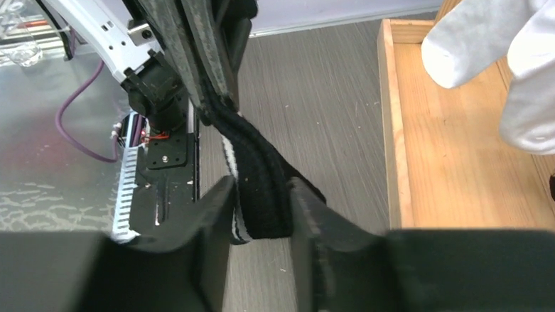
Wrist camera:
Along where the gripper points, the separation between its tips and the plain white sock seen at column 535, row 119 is 12.8 centimetres.
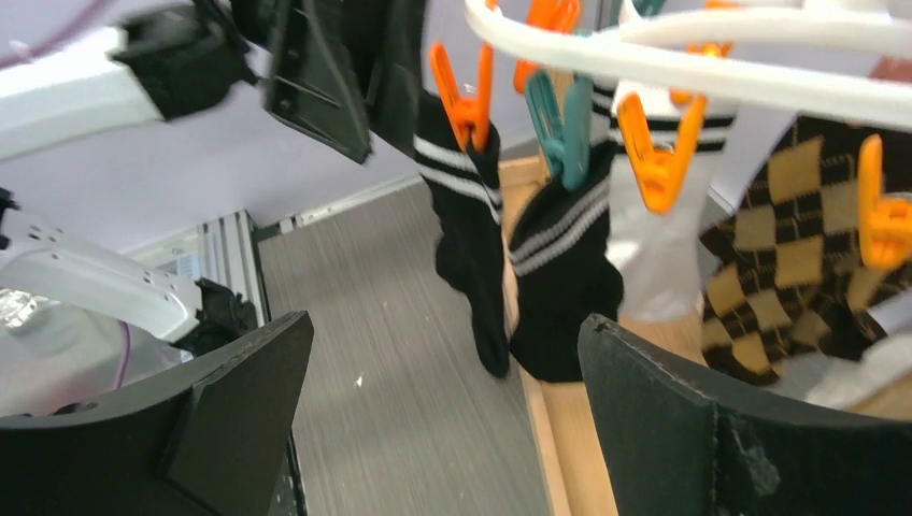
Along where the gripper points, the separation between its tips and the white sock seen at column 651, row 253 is 15.8 centimetres.
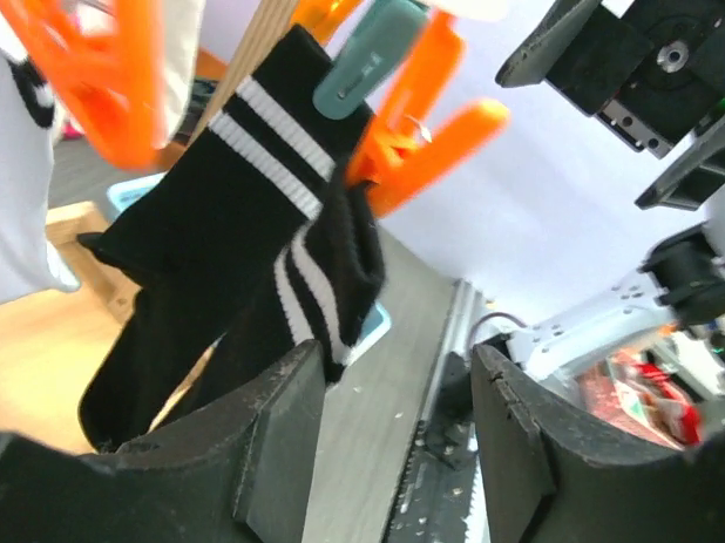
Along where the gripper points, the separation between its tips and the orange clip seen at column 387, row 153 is 3.0 centimetres.
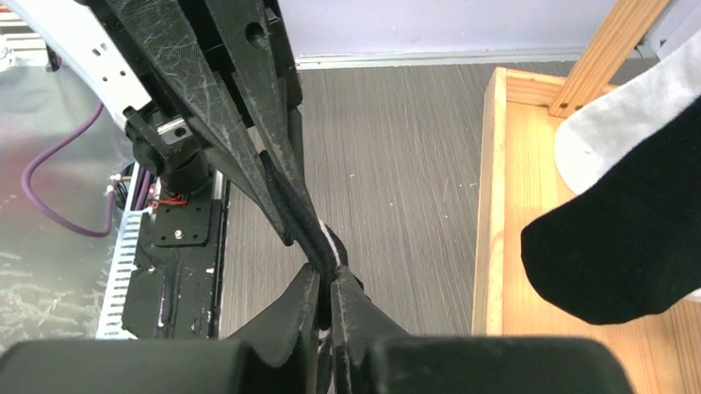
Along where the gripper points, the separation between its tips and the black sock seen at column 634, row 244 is 4.8 centimetres.
